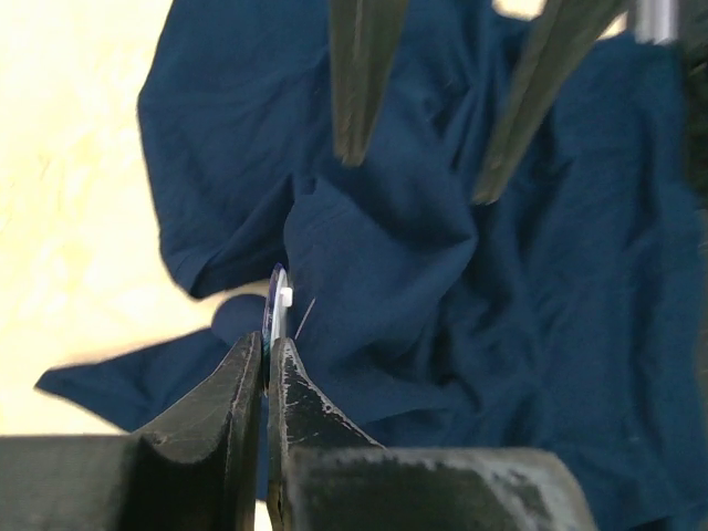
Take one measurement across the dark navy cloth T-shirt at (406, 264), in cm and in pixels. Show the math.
True span ~ 34.8 cm
Opposite edges: (167, 264), (703, 264)
Span in pixels = 703 - 167 = 536 px
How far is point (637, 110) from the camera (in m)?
0.344
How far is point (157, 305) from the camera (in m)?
0.298
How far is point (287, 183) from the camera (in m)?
0.298
